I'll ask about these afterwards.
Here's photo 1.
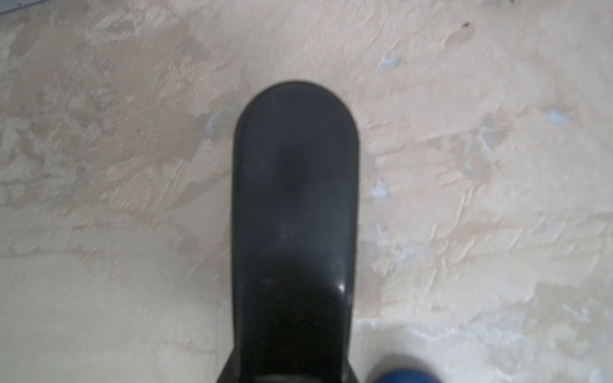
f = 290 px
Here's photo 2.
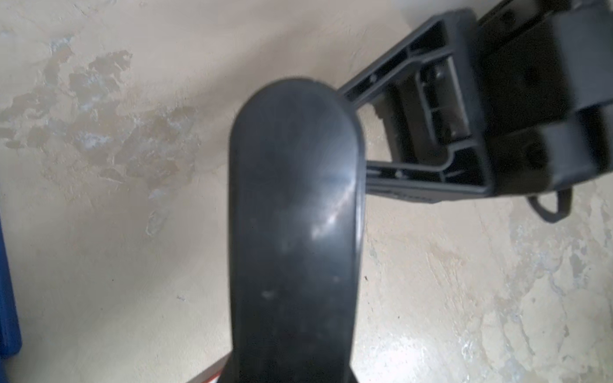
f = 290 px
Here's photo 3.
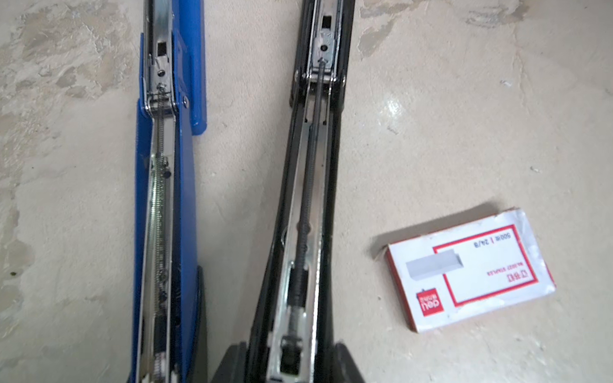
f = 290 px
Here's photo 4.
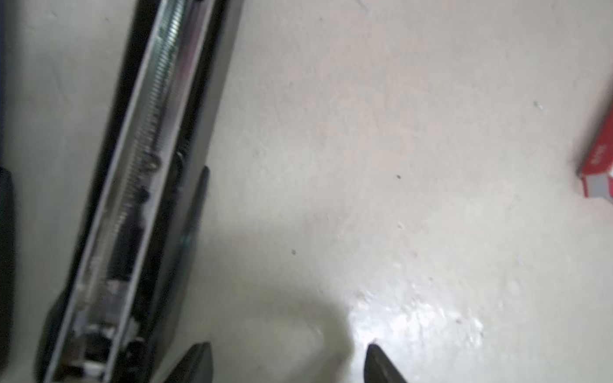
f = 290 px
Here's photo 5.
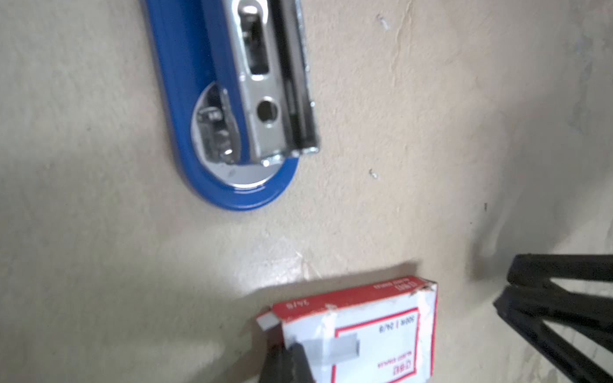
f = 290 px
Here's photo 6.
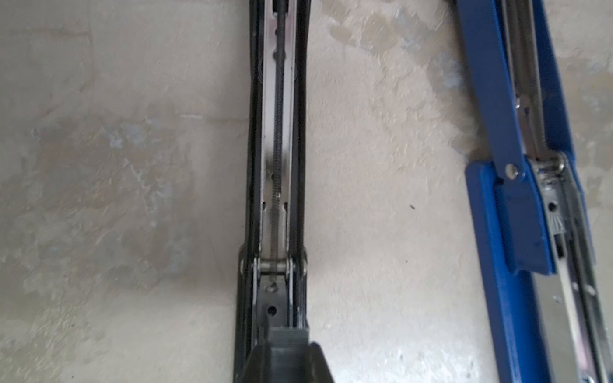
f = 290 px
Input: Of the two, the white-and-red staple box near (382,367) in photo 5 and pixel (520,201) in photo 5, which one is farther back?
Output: Pixel (520,201) in photo 5.
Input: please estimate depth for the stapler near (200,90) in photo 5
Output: Approximately 2.9 inches.
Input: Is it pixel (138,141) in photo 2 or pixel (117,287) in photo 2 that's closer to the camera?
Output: Pixel (117,287) in photo 2, by the look of it.
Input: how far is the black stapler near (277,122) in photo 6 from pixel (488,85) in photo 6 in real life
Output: I'd say 3.7 inches.
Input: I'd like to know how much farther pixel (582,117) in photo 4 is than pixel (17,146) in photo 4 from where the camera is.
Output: That's about 1.7 inches.
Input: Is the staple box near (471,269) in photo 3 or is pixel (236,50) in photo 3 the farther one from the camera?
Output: Pixel (236,50) in photo 3 is the farther one.
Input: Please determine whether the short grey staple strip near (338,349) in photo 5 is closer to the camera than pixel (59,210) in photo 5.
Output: no
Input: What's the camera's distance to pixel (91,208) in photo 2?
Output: Roughly 9.0 inches.
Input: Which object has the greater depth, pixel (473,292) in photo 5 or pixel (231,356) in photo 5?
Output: It's pixel (473,292) in photo 5.
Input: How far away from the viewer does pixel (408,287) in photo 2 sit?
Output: Around 10.5 inches.
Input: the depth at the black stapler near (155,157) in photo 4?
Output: I'd estimate 2.8 inches.
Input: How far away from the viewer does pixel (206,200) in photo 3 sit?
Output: 6.3 inches or so.
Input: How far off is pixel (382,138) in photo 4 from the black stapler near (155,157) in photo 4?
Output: About 3.1 inches apart.
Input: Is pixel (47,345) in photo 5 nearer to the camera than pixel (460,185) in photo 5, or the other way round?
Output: The closer one is pixel (47,345) in photo 5.
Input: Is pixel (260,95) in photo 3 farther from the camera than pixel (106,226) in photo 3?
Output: yes
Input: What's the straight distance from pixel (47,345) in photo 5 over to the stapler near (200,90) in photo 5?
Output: I'd say 2.8 inches.
